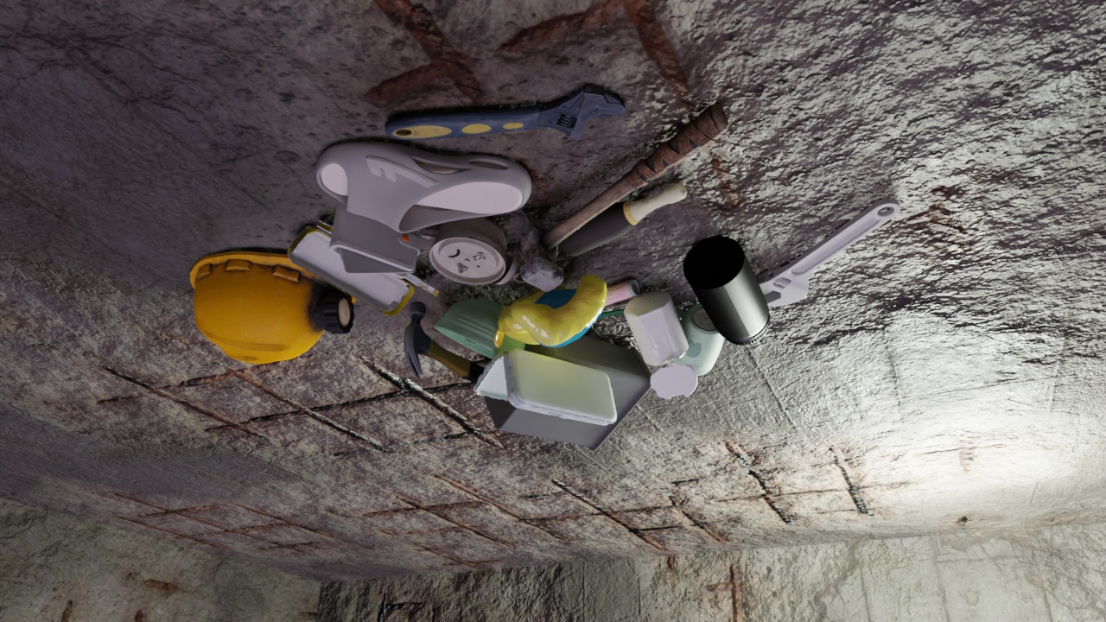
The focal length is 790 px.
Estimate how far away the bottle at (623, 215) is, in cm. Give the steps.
Opposite edges: (561, 253), (681, 182)
Real size ≈ 18.2 cm
Size in pixels = √((681 − 561)² + (253 − 182)²) = 139 px
Distance from the camera = focal length × real size / size in pixels = 790 × 18.2 / 139 = 103.4 cm
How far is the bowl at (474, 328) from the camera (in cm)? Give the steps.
Opposite edges: (447, 309), (524, 347)
Real size ≈ 13.6 cm
Size in pixels = √((524 − 447)² + (347 − 309)²) = 86 px
Distance from the camera = focal length × real size / size in pixels = 790 × 13.6 / 86 = 124.9 cm
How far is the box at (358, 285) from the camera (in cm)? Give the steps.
Opposite edges: (288, 249), (438, 293)
Real size ≈ 22.6 cm
Size in pixels = √((438 − 288)² + (293 − 249)²) = 156 px
Distance from the camera = focal length × real size / size in pixels = 790 × 22.6 / 156 = 114.4 cm
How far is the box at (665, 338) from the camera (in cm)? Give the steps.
Opposite edges: (645, 292), (684, 396)
Real size ≈ 17.2 cm
Size in pixels = √((684 − 645)² + (396 − 292)²) = 111 px
Distance from the camera = focal length × real size / size in pixels = 790 × 17.2 / 111 = 122.4 cm
